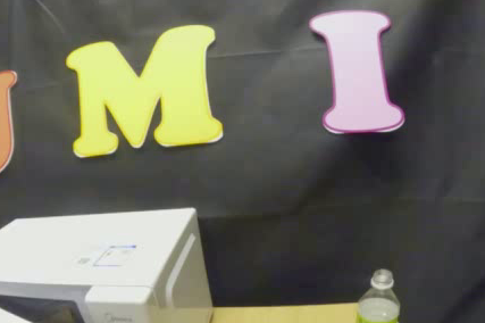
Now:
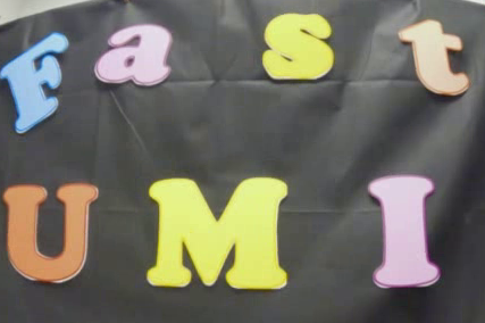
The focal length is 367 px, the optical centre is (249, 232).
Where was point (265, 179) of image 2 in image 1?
[188, 26]
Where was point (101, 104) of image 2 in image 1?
out of view
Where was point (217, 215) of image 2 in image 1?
[138, 71]
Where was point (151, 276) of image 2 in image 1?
[77, 148]
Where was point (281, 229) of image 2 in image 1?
[210, 76]
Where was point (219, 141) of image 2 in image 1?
[136, 0]
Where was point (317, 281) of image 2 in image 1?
[257, 130]
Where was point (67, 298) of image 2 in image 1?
[3, 191]
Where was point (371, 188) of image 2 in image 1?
[314, 24]
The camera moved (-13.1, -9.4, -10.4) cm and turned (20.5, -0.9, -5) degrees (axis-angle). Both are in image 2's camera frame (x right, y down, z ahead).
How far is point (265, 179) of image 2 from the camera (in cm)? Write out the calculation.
Same point in image 1: (188, 26)
Lens distortion: too large to triangulate
Estimated depth ≈ 92.3 cm
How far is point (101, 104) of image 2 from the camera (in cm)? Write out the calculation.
Same point in image 1: out of view, so can't triangulate
Estimated depth ≈ 93.6 cm
